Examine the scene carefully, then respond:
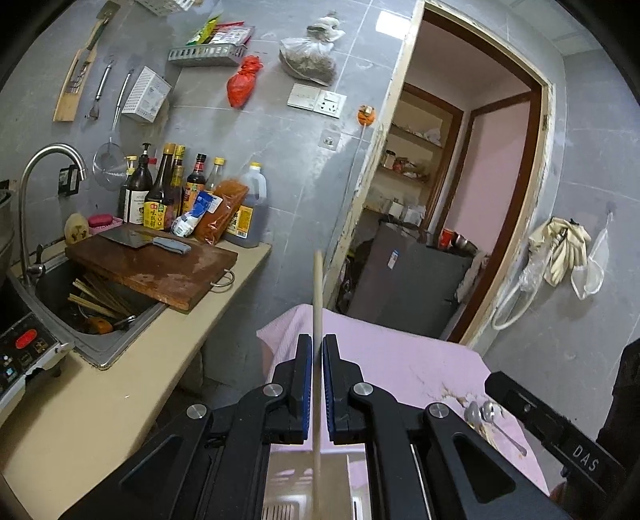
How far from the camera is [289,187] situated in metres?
0.738

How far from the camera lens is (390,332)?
512mm

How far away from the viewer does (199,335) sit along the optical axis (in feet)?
1.109

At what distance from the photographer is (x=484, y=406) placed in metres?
0.341

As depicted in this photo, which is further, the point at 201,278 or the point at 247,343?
the point at 247,343

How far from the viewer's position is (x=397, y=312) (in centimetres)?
131.3

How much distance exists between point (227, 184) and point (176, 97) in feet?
1.480

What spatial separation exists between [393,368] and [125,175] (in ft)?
2.873

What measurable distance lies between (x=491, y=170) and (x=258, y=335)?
1678 millimetres

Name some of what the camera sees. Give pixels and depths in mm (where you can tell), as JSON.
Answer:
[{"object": "grey fridge", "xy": [404, 288], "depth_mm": 1254}, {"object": "pale wooden chopstick", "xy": [318, 292]}, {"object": "beige counter", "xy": [120, 384], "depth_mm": 202}, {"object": "wooden chopping board", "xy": [160, 268], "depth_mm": 407}, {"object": "sink", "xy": [92, 304]}]

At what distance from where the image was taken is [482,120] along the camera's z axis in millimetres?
1284

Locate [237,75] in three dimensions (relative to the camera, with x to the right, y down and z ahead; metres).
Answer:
(-0.241, -0.622, 0.532)

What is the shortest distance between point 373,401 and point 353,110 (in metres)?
0.803

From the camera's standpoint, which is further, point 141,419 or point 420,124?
point 420,124

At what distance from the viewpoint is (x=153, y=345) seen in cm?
28.0

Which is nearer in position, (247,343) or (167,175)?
(167,175)

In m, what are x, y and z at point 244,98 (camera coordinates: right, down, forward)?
(-0.218, -0.553, 0.580)

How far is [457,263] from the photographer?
1204 mm
